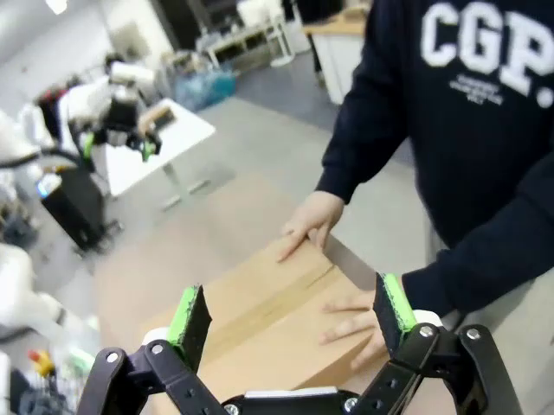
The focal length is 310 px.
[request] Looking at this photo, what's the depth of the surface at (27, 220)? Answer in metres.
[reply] Around 3.625 m.
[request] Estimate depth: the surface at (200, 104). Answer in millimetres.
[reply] Around 4164 mm.
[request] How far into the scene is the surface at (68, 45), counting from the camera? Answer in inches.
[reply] Around 168.2 in.
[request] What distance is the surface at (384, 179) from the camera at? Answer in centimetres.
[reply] Around 202.2 cm.
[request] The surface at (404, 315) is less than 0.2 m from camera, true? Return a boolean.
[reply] True
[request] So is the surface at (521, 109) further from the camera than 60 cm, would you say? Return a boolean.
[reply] False
